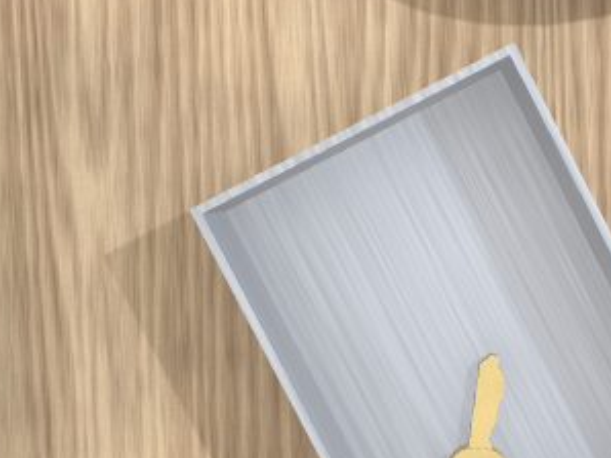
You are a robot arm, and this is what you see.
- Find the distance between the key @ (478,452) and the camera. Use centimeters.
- Depth: 17.9 cm.
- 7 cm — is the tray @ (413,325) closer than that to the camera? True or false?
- False.
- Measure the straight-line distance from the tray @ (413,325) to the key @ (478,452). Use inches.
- 1.6 in or so.
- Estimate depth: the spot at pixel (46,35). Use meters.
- It's about 0.202 m away.
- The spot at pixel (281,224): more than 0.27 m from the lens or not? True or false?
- False.
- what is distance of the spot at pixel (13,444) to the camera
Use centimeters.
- 21.1 cm or so.
